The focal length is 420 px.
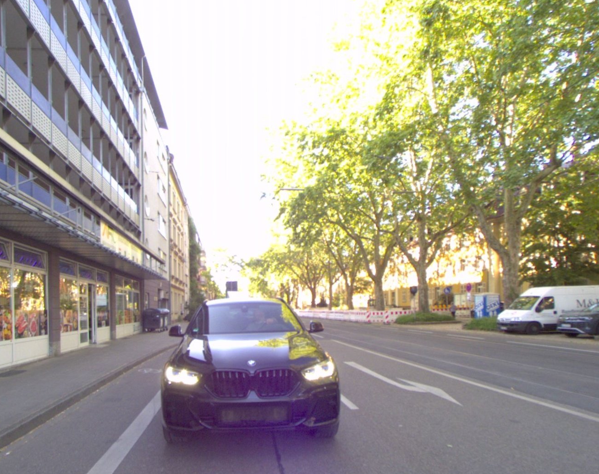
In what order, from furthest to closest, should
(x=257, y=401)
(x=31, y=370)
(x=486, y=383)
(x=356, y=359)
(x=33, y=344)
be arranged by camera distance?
(x=356, y=359) > (x=33, y=344) > (x=31, y=370) > (x=486, y=383) > (x=257, y=401)

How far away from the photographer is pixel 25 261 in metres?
11.2

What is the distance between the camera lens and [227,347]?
5.15 m

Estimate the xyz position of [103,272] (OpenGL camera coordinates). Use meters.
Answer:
(-8.12, -1.37, -16.17)

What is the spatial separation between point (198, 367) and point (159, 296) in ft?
87.1

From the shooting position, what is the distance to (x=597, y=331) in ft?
60.5

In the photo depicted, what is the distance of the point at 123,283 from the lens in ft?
64.3

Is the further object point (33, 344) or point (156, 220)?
point (156, 220)

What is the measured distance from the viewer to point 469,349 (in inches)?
586

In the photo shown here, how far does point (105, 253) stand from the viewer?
464 inches

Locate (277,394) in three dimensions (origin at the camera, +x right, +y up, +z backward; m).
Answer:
(-0.24, -1.58, -4.02)

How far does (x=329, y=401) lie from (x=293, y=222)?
3884 cm

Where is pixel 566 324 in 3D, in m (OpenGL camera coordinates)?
(11.42, -3.95, -19.50)

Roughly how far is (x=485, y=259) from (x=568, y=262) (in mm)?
14450

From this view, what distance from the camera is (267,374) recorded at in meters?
3.97

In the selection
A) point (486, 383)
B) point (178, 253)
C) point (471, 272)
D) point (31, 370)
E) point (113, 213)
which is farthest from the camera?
point (471, 272)

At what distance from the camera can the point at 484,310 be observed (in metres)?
30.3

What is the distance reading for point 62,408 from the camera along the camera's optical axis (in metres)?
5.95

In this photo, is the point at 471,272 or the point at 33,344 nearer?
the point at 33,344

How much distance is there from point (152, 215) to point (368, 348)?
61.1 feet

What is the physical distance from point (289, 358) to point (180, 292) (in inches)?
1585

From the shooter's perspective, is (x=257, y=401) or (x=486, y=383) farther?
(x=486, y=383)

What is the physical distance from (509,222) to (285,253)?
49743 mm
